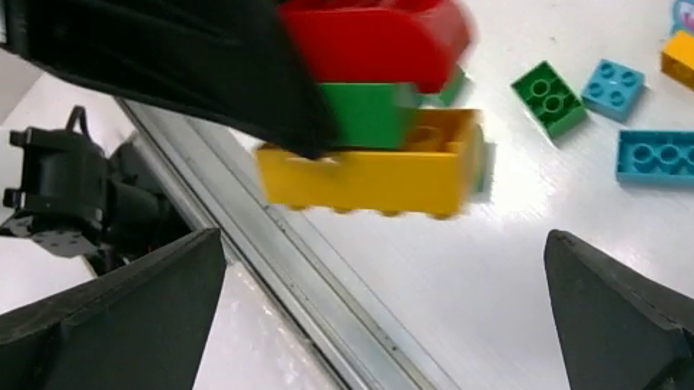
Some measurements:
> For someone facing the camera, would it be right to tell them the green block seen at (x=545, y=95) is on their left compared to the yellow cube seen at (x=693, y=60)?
no
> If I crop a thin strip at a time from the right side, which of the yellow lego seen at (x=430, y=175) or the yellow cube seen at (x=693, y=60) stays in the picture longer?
the yellow lego
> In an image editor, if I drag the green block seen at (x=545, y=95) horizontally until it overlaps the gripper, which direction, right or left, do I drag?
left
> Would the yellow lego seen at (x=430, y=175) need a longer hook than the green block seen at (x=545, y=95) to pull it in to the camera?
no
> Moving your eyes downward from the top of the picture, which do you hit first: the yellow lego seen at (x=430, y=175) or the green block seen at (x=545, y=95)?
the green block
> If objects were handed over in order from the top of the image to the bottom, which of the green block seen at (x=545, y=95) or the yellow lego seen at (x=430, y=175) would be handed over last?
the yellow lego
